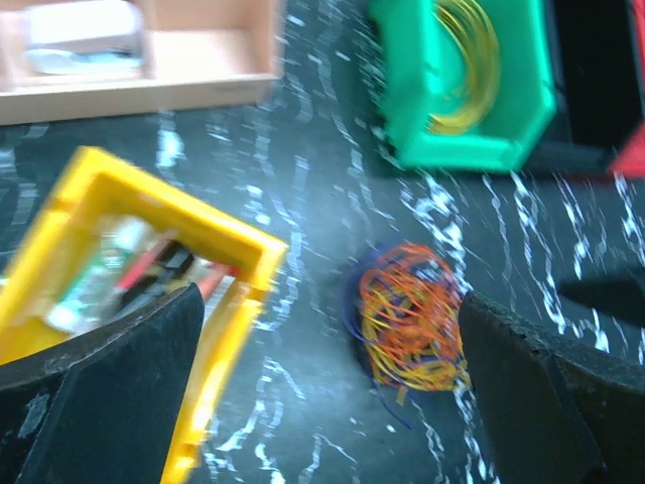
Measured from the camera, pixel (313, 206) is 13.8 inches away.
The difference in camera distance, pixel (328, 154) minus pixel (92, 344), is 10.5 inches.
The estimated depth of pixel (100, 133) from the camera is 12.0 inches.
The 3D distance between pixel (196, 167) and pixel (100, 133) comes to 2.6 inches.
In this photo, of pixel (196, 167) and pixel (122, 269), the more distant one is pixel (196, 167).
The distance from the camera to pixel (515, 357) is 4.0 inches.
